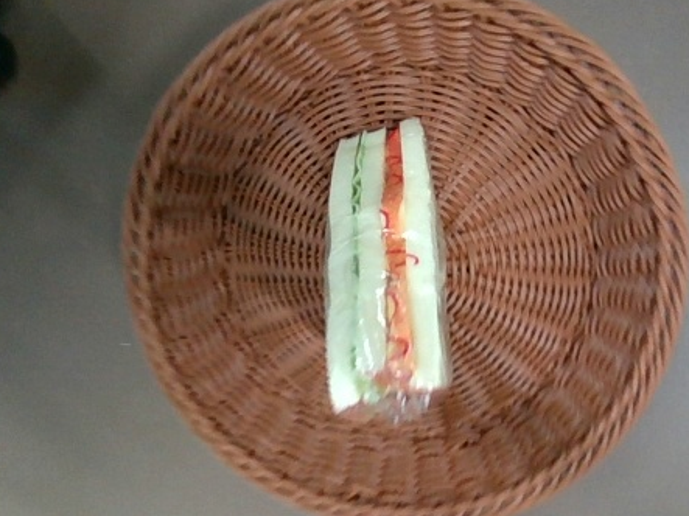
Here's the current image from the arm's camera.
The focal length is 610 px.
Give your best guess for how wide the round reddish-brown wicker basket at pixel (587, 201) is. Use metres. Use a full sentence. The breadth of the round reddish-brown wicker basket at pixel (587, 201) is about 0.288 metres.
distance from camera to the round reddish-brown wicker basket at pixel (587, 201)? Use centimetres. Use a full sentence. The round reddish-brown wicker basket at pixel (587, 201) appears at a camera distance of 33.7 centimetres.
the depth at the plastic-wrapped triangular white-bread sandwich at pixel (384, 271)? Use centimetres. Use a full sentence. Relative to the camera, the plastic-wrapped triangular white-bread sandwich at pixel (384, 271) sits at a depth of 26.6 centimetres.
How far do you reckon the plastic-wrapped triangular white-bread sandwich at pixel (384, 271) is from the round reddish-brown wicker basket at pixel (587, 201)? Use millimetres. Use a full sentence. The distance from the plastic-wrapped triangular white-bread sandwich at pixel (384, 271) to the round reddish-brown wicker basket at pixel (587, 201) is 135 millimetres.
